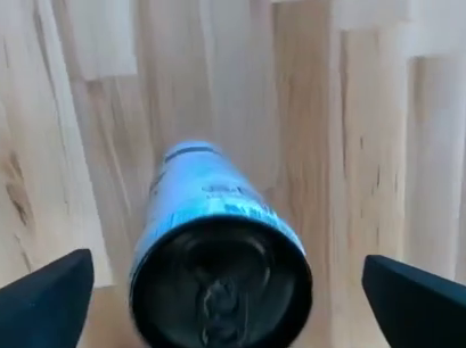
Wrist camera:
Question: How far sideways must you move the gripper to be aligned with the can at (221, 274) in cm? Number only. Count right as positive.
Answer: -0.4

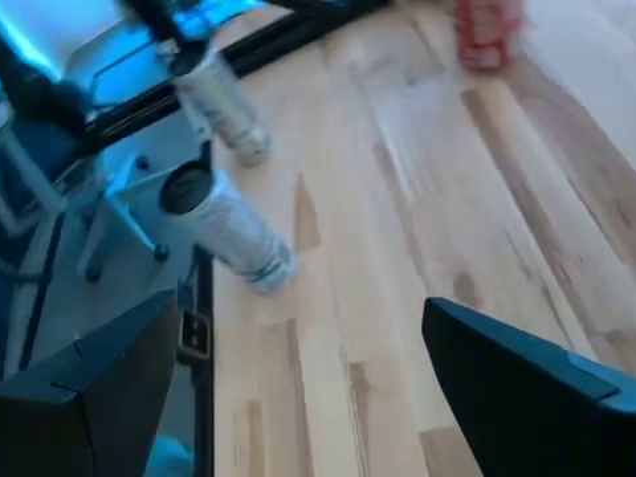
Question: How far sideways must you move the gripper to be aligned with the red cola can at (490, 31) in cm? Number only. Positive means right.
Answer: 21.1

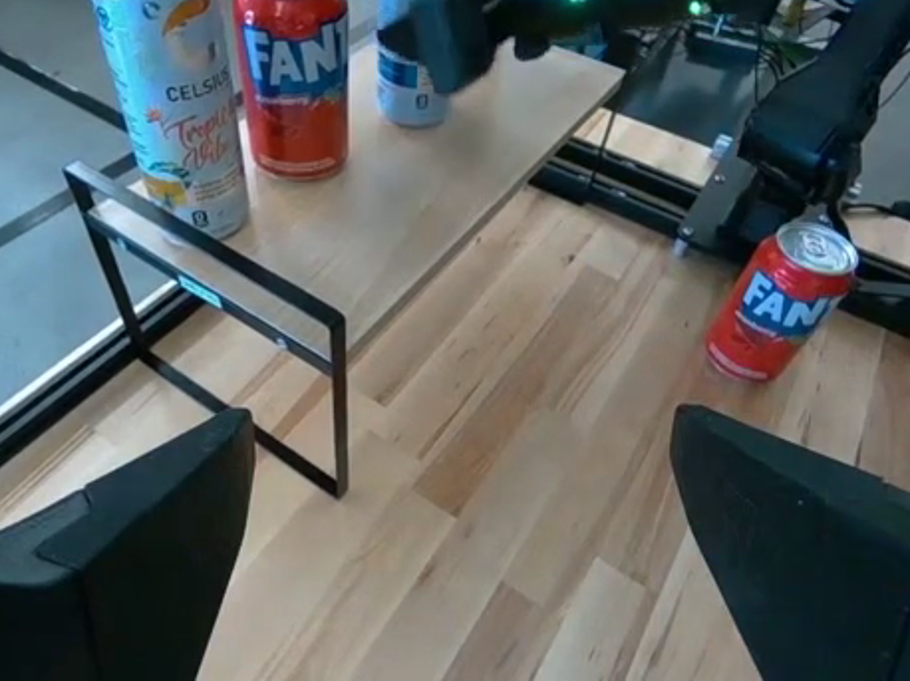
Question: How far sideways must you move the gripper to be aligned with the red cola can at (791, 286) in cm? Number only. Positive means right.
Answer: 25.9

